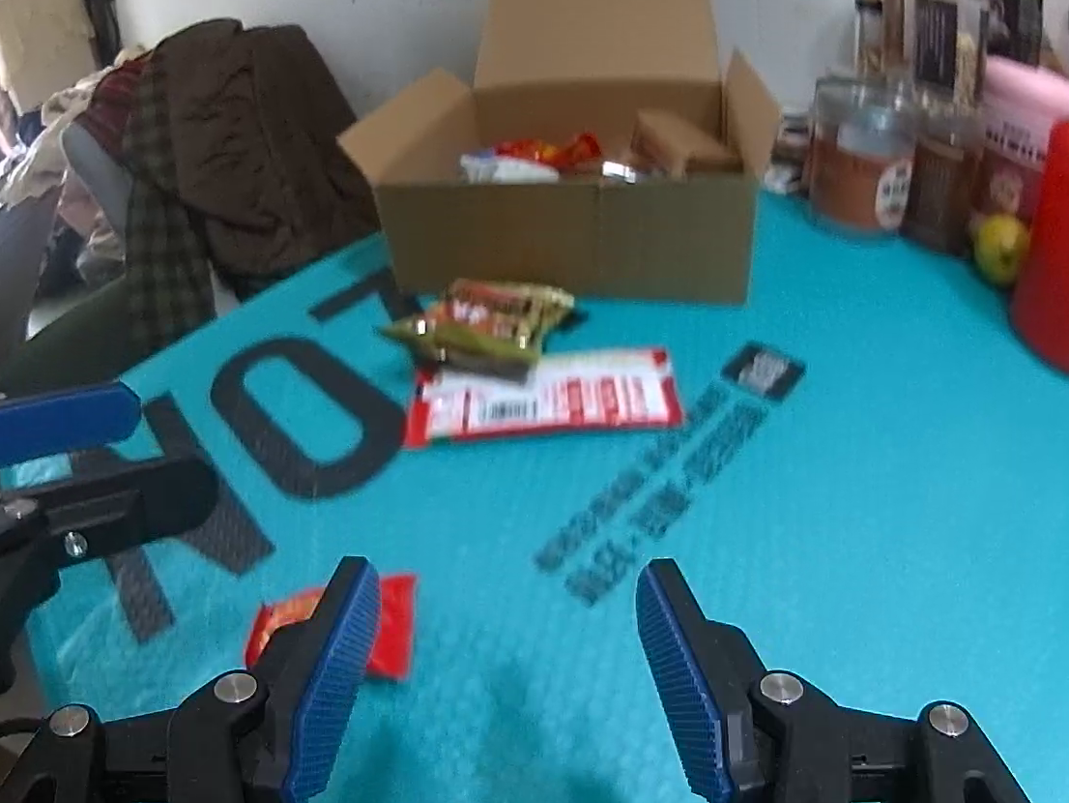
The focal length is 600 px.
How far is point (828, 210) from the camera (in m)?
0.390
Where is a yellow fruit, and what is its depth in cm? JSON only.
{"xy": [1001, 242], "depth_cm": 31.1}
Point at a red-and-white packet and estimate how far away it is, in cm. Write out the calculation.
Location: (609, 386)
Opposite edges: (410, 407), (675, 385)
Size in pixels = √((675 − 410)² + (407 − 385)²) = 266 px
Actual size ≈ 13.7 cm
Depth = focal length × actual size / size in pixels = 600 × 13.7 / 266 = 30.9 cm
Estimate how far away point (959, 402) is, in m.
0.263
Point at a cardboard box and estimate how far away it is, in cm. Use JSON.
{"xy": [598, 28], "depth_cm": 47.7}
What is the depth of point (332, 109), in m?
0.877
